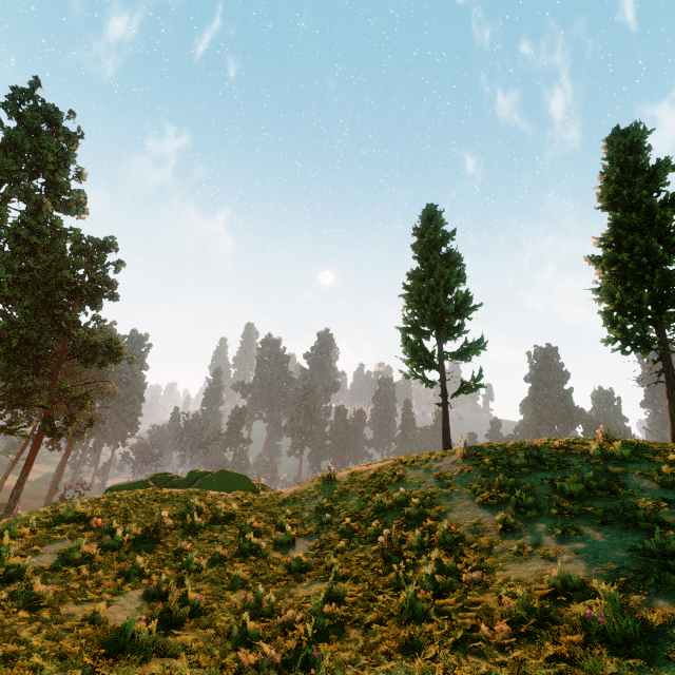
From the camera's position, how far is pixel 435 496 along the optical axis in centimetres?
1138

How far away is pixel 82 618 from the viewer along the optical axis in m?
5.06

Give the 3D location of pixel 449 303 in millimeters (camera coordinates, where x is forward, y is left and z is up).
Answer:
(20281, -6750, 2060)

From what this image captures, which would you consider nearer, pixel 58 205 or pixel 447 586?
pixel 447 586

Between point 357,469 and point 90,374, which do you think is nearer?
point 357,469

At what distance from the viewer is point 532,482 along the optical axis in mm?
10438

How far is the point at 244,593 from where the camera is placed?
23.5 ft

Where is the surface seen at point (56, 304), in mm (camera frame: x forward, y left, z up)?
(30234, 25180, 2976)

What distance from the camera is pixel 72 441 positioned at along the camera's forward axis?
64.1 metres

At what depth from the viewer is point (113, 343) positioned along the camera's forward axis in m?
30.0

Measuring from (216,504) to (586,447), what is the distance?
13850 millimetres

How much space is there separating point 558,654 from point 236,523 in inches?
408

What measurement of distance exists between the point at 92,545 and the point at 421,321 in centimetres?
1858

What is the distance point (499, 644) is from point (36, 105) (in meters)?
53.1

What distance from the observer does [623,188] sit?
16.5 metres

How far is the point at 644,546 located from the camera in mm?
6074

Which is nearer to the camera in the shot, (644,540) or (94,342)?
(644,540)

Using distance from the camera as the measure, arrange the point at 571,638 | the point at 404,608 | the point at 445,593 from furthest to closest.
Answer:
1. the point at 445,593
2. the point at 404,608
3. the point at 571,638

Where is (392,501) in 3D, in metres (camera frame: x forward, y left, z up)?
(12.20, -2.00, -5.93)

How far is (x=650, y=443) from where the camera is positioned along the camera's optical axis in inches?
488

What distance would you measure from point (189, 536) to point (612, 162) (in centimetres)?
2534

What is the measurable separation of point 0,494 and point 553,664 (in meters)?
94.0

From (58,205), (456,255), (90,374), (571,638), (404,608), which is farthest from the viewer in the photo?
(90,374)
